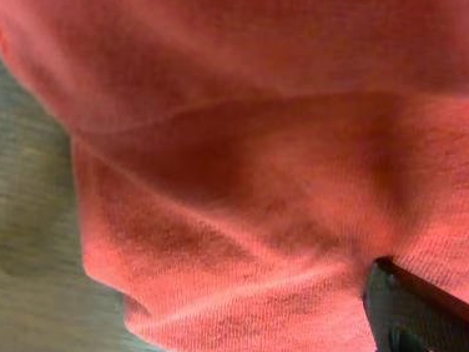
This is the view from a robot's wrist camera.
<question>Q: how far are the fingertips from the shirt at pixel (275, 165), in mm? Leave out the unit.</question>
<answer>39</answer>
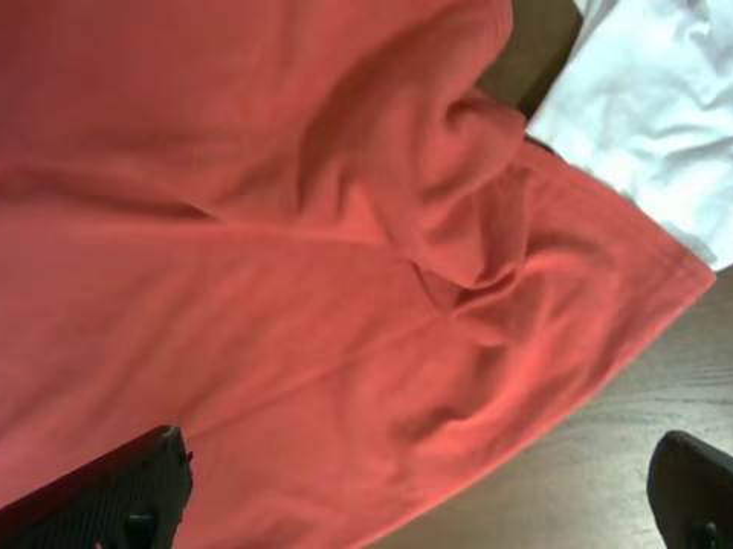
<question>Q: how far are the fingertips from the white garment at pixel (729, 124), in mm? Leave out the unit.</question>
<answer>283</answer>
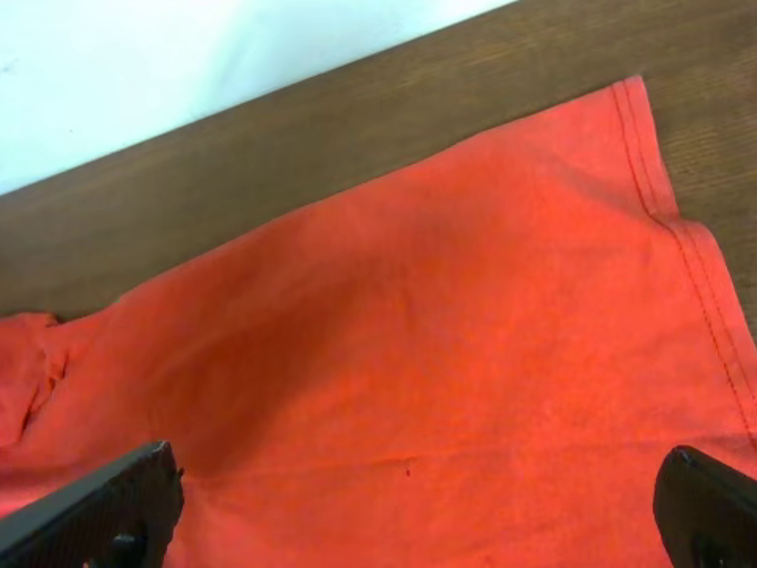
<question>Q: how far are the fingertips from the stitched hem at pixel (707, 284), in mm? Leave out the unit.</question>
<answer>192</answer>
